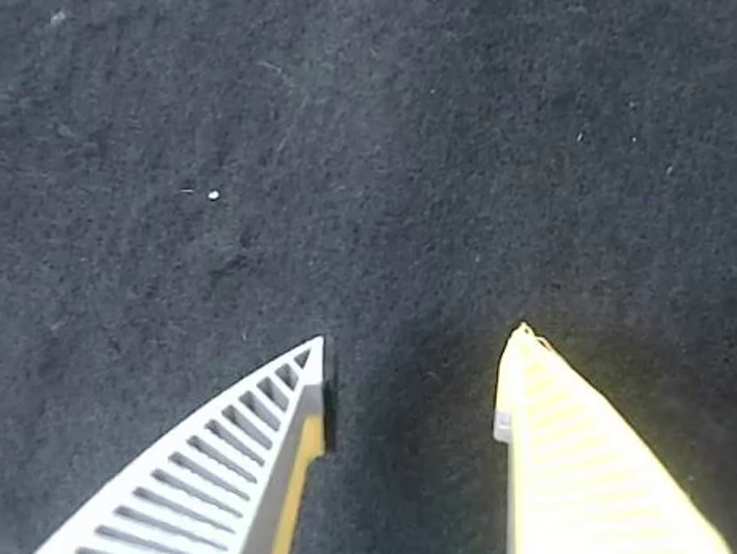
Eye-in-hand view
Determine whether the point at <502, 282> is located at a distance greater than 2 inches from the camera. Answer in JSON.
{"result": true}
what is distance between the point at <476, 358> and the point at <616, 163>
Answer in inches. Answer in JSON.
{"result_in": 1.9}
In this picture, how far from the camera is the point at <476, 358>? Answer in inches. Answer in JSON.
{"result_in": 5.6}
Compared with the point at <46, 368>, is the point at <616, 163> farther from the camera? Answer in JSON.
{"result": false}
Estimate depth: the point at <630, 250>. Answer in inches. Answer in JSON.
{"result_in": 5.5}
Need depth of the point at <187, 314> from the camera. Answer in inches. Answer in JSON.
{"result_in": 6.2}
